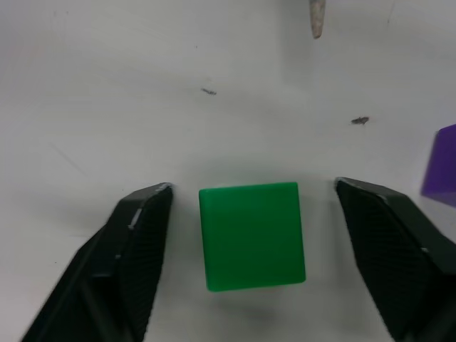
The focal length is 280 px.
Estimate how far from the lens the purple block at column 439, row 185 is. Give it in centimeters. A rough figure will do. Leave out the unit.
10
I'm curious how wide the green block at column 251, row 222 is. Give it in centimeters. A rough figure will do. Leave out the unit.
3
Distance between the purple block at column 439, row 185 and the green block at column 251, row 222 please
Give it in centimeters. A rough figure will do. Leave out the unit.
7
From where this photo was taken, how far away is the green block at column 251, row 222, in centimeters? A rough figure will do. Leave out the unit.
8
